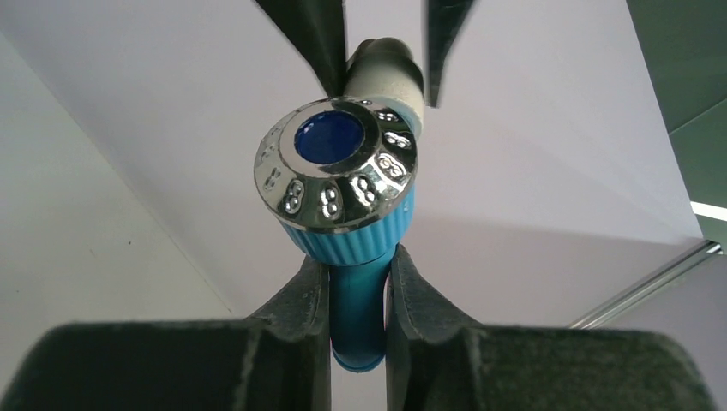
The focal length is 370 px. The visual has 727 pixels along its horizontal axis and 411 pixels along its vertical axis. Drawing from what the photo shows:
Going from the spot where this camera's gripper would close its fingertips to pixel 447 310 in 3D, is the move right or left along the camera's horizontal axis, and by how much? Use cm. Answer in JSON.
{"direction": "right", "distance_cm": 1.9}

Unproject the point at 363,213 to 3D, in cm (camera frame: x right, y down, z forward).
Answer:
(-0.1, 0.2, 7.9)

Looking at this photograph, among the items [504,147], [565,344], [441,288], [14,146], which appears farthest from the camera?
[441,288]

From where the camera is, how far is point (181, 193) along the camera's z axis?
2.141 feet

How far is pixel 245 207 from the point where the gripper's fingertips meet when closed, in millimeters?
571

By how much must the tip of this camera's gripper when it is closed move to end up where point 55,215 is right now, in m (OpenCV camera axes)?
(-0.371, -0.005, 0.288)

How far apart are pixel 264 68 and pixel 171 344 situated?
2.175 feet

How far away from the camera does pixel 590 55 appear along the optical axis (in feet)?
2.285

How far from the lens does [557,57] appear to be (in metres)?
0.687

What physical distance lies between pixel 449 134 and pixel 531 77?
18.9cm

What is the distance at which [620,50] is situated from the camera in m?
0.704

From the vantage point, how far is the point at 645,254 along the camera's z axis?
83.5cm

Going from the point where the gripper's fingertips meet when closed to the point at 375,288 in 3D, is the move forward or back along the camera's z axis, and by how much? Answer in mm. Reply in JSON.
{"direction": "back", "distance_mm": 55}

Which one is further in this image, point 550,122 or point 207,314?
point 550,122

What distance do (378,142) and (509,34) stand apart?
0.699 meters

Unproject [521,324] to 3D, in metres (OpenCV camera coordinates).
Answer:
(0.350, 0.269, 0.830)

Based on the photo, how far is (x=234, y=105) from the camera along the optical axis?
634 mm

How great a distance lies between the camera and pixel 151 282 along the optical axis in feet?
1.730

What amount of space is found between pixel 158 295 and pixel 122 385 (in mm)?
577

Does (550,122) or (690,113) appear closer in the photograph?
(550,122)

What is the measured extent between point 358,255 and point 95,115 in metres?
0.695

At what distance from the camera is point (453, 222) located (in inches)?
29.00

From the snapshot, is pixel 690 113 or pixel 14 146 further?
pixel 690 113

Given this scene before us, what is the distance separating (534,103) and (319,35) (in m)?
0.673

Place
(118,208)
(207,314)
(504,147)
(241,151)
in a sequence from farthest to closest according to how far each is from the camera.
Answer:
(504,147) > (241,151) > (207,314) > (118,208)

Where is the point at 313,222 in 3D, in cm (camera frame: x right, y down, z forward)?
(-1.2, 0.4, 8.0)

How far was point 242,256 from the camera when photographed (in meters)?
0.695
